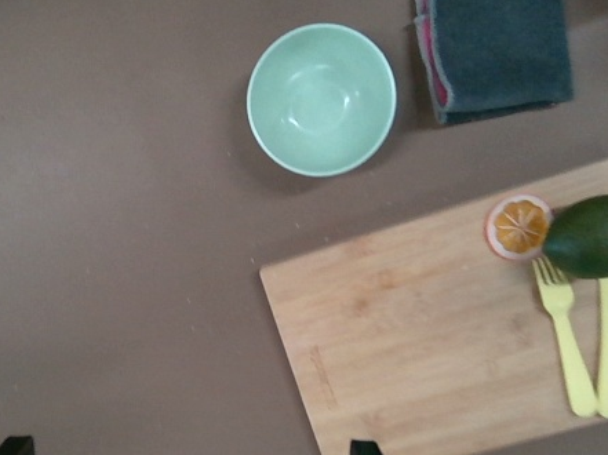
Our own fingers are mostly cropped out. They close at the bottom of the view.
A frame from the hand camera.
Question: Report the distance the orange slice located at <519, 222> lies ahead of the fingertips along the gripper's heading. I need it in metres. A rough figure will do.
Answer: About 0.31 metres.

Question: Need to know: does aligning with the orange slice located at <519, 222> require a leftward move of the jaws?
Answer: No.

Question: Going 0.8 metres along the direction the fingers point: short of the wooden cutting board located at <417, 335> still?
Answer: No.

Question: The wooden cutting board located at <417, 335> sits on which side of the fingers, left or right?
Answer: Right.

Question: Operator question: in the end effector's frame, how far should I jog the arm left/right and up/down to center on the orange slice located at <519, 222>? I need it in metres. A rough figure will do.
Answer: 0.27 metres right / 0.06 metres up.

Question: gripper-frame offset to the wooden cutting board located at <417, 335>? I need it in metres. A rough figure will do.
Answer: 0.19 metres right / 0.05 metres down / 0.33 metres forward.

